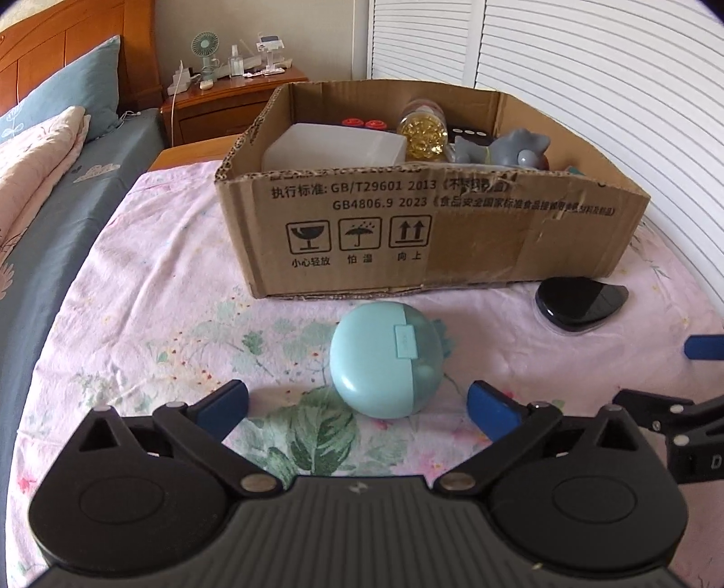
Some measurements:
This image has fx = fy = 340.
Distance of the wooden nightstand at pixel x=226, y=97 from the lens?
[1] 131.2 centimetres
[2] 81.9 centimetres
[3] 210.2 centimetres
[2] 81.9 centimetres
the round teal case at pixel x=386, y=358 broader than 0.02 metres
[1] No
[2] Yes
[2] Yes
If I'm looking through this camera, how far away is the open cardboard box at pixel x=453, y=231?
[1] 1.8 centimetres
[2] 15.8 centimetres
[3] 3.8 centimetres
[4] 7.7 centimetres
[2] 15.8 centimetres
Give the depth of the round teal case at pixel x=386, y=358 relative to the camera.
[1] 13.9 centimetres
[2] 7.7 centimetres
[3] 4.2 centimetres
[1] 13.9 centimetres
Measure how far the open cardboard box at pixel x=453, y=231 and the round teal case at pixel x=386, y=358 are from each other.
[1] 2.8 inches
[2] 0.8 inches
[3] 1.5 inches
[1] 2.8 inches
